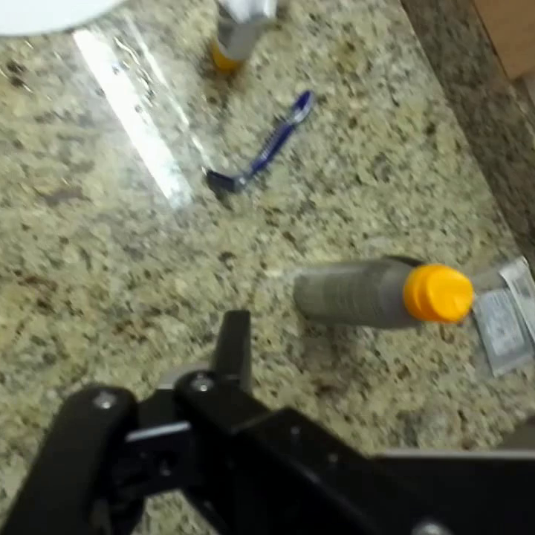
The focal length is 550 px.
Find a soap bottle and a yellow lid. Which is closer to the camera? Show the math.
Soap bottle: at (386, 292), depth: about 35.1 cm
Yellow lid: at (439, 290), depth: about 31.4 cm
Comparison: 31.4 < 35.1
Answer: yellow lid
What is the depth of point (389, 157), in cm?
52.3
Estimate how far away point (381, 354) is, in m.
0.521
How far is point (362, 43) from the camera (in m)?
0.518
